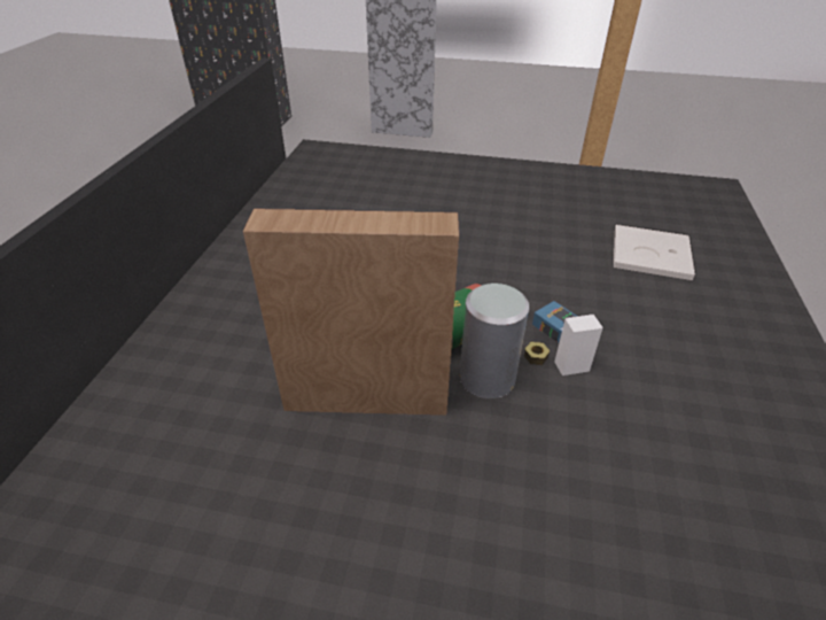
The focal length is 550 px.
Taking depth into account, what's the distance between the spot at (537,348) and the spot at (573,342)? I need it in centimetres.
7 centimeters

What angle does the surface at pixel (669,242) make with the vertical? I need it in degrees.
90 deg

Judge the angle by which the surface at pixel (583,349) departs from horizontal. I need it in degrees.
90 deg

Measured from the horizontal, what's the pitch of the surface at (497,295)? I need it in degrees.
0 deg

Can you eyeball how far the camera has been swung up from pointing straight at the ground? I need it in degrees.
50 deg

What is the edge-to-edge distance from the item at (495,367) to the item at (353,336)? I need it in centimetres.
2 centimeters

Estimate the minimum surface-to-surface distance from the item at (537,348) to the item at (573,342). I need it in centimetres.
1 centimeter

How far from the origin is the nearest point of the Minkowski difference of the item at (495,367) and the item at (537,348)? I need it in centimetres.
3 centimeters

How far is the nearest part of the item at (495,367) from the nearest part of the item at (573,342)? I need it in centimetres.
6 centimeters

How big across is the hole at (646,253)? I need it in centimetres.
4 centimeters

